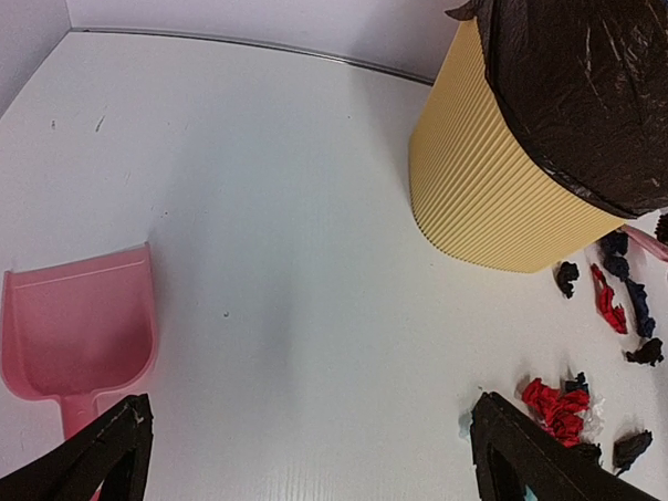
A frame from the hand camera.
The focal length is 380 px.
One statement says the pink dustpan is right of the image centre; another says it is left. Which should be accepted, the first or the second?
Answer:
The second.
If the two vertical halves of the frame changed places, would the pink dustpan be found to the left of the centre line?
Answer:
No.
